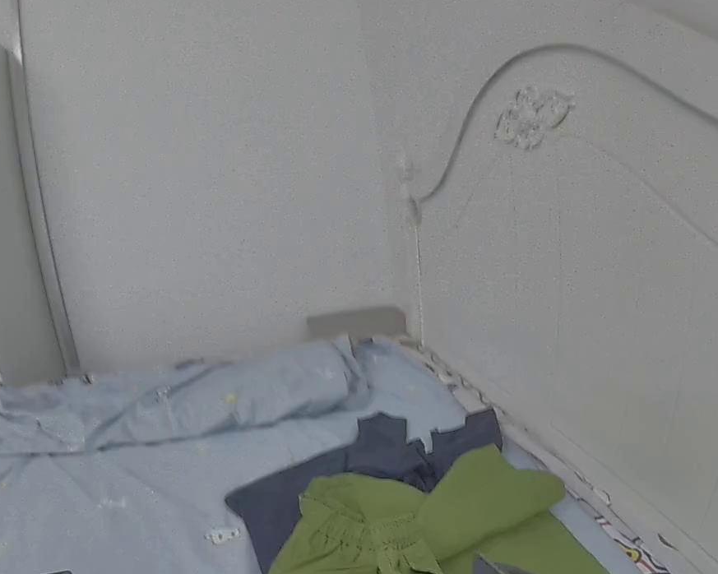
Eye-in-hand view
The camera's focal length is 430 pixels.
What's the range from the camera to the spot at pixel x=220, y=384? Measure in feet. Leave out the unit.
3.1
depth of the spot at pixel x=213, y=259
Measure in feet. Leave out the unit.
5.9
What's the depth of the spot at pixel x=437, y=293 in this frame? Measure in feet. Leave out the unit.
4.0
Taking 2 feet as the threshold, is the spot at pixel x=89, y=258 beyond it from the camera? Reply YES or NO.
YES
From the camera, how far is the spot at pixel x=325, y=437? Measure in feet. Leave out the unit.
2.6
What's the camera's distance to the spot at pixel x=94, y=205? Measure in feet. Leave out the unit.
5.5
